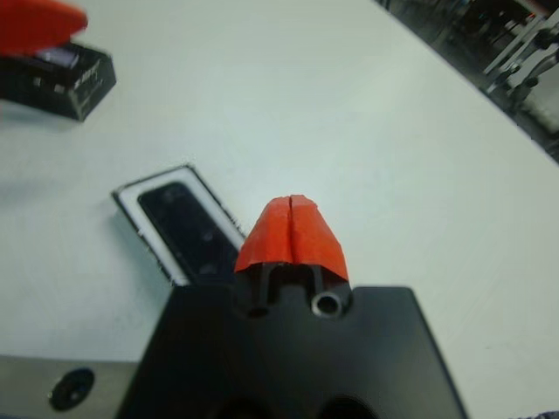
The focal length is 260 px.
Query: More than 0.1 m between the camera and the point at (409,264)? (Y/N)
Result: Y
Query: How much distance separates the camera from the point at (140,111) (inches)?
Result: Looks like 8.0 in.
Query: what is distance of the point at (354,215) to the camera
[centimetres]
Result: Around 22.2 cm.
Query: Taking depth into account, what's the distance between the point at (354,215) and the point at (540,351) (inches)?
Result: About 7.7 in.
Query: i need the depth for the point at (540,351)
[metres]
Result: The depth is 0.214 m.
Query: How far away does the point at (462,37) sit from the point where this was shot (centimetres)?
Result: Estimated at 322.5 cm.
